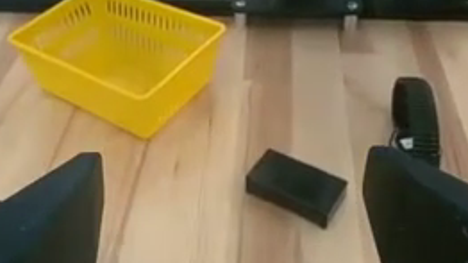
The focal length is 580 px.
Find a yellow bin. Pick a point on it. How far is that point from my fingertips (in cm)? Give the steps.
Where the fingertips would meet: at (241, 173), depth ≈ 11.0 cm
Yellow bin: at (118, 50), depth ≈ 56.0 cm
Ahead = object depth - fingertip depth = 56.0 - 11.0 = 45.0 cm
Right of the fingertips ≈ -7.7 cm
Down from the fingertips ≈ -3.9 cm
Total distance = √(ahead² + right² + down²) = √(45.0² + (-7.7)² + (-3.9)²) = 45.8 cm
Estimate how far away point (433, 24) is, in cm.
56.2
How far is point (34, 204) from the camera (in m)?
0.081
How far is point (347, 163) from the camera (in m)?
0.427
